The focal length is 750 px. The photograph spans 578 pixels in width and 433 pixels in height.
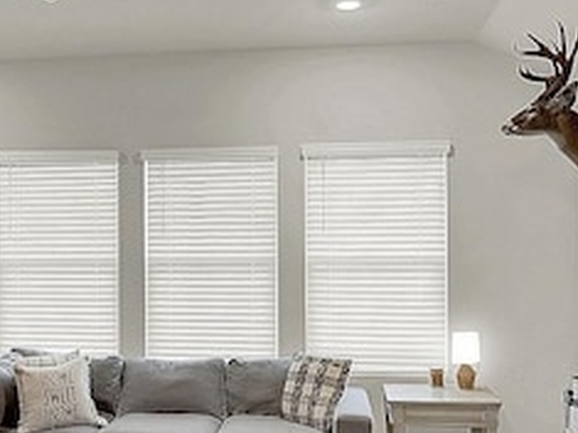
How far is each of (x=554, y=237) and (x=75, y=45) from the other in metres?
3.36

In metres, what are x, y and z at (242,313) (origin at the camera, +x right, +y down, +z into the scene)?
(-0.33, 0.67, 5.02)

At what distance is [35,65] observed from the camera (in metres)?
5.27

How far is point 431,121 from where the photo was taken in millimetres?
5042

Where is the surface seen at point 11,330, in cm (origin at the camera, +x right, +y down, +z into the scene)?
(-199, 82, 511)

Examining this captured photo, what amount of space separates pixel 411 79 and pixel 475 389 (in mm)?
2034

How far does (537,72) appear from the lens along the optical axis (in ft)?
16.2

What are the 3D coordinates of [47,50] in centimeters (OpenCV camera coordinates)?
(-164, -110, 506)

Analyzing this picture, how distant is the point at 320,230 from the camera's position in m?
5.03

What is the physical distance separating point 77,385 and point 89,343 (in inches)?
32.7

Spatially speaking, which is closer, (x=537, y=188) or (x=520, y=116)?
(x=520, y=116)

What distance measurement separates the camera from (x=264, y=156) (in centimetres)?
507

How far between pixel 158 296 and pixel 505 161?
2.45 metres

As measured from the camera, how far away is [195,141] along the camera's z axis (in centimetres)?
512

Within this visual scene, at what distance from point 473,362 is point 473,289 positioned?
0.51 metres

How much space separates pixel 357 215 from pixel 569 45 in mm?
1567

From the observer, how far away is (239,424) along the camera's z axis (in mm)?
4228

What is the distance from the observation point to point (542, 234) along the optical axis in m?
4.94

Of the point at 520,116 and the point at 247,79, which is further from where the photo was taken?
the point at 247,79

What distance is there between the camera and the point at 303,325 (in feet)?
16.3
